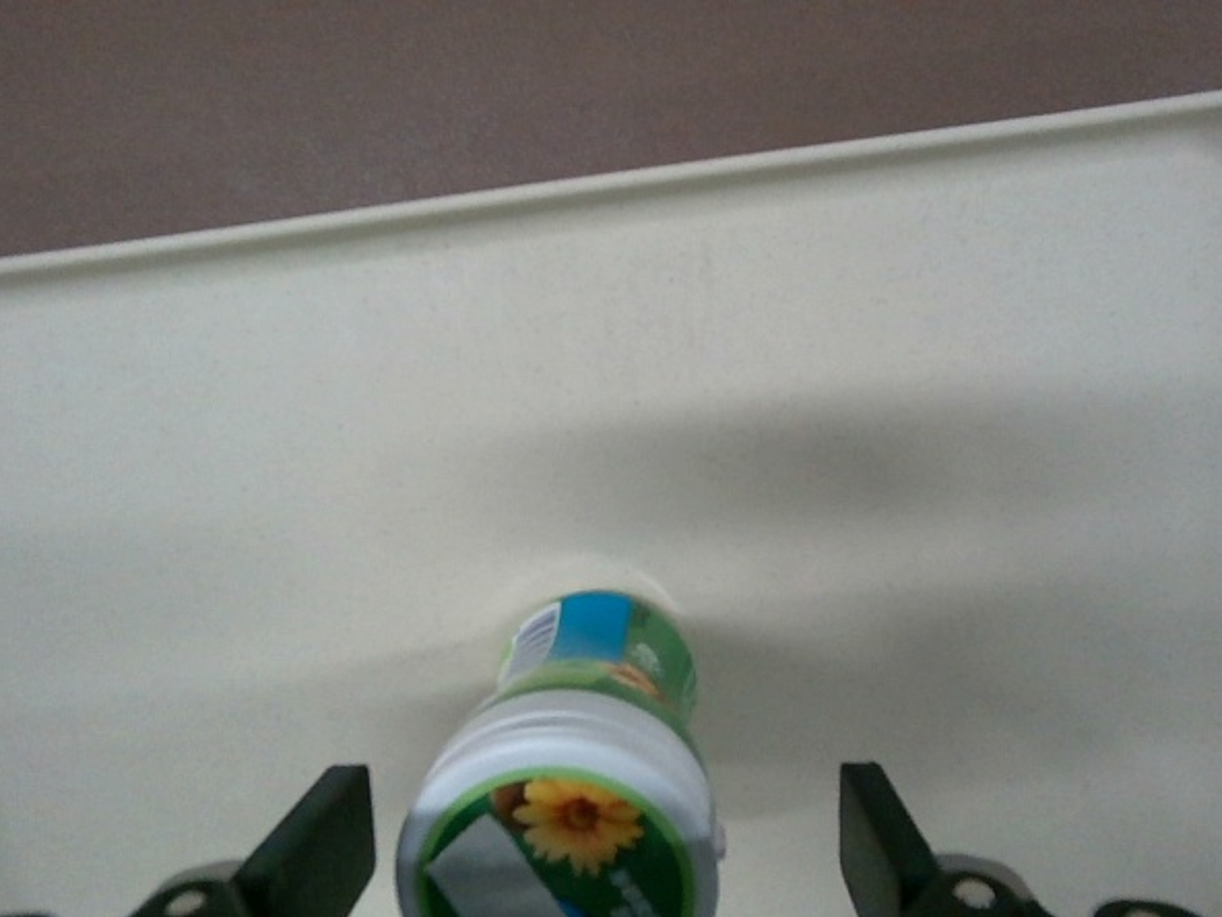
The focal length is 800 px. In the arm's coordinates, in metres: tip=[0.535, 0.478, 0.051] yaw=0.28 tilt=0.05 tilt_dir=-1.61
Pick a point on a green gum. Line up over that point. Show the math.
Green gum: pixel (576, 827)
Going straight down, the gripper lands at: (609, 770)
Offset right in the picture ≈ -0.002 m
Offset up in the picture ≈ 0.006 m, after correcting for the viewing angle (in raw pixels, the point is below the landing spot)
Picture right, in the arm's axes = (cos(yaw), sin(yaw)) = (cos(0.28), sin(0.28)) = (0.961, 0.276)
Picture up, in the arm's axes = (-sin(yaw), cos(yaw)) = (-0.276, 0.961)
Move = offset right × picture right + offset up × picture up = -0.002 × (0.961, 0.276) + 0.006 × (-0.276, 0.961) = (-0.004, 0.005) m
Goal = tip + move = (0.535, 0.478) + (-0.004, 0.005) = (0.531, 0.483) m
Length of the move = √((-0.004)² + 0.005²) = 0.006 m
Lined up before moving (within 0.02 m)? 0.006 < 0.02, so yes
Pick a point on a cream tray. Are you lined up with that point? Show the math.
Cream tray: pixel (919, 312)
Going straight down, the gripper lands at: (609, 770)
Offset right in the picture ≈ 0.074 m
Offset up in the picture ≈ 0.089 m
Picture right, in the arm's axes = (cos(yaw), sin(yaw)) = (cos(0.28), sin(0.28)) = (0.961, 0.276)
Picture up, in the arm's axes = (-sin(yaw), cos(yaw)) = (-0.276, 0.961)
Move = offset right × picture right + offset up × picture up = 0.074 × (0.961, 0.276) + 0.089 × (-0.276, 0.961) = (0.047, 0.106) m
Goal = tip + move = (0.535, 0.478) + (0.047, 0.106) = (0.582, 0.584) m
Length of the move = √(0.047² + 0.106²) = 0.116 m
Lined up (within 0.02 m)? 0.116 ≥ 0.02, so no
